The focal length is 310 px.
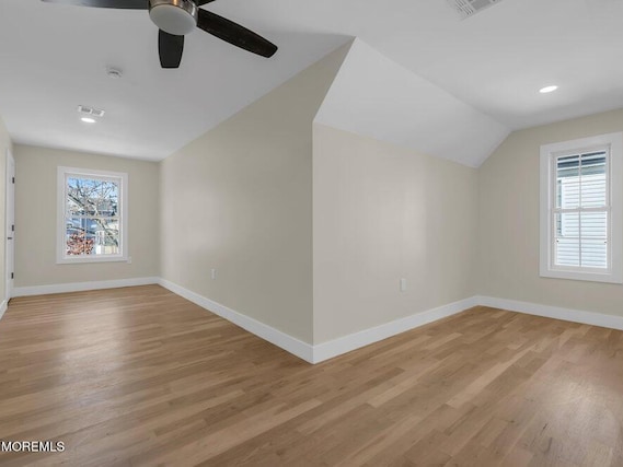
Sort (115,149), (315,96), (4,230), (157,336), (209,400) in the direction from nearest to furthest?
(209,400)
(315,96)
(157,336)
(4,230)
(115,149)

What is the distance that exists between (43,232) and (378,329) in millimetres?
5489

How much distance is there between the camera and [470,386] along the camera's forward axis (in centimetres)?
221

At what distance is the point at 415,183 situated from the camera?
3637mm

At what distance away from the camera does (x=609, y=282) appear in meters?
3.61

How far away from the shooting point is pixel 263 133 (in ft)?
10.3

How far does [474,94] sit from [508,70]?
0.49 meters

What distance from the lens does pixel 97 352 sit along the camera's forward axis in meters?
2.70

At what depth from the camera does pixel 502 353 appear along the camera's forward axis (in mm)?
2795

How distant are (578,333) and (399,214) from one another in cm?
228

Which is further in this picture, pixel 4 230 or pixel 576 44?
pixel 4 230

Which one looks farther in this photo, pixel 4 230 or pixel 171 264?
pixel 171 264

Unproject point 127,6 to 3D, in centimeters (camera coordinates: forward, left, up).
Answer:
(153, 91, 112)

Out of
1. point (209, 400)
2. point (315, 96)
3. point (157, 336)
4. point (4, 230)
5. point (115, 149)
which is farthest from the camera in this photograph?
point (115, 149)

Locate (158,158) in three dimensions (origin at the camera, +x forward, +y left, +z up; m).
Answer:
(5.75, 2.84, 1.40)

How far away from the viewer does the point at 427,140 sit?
11.8 ft

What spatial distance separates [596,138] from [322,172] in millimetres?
3413

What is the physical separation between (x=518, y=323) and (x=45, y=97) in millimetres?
5723

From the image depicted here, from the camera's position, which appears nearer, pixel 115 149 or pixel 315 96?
pixel 315 96

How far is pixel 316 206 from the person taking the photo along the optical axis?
8.57 feet

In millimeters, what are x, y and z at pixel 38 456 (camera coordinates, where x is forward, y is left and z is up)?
(1467, 1298, -1062)

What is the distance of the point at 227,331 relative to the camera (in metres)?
3.32

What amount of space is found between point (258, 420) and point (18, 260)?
17.4ft
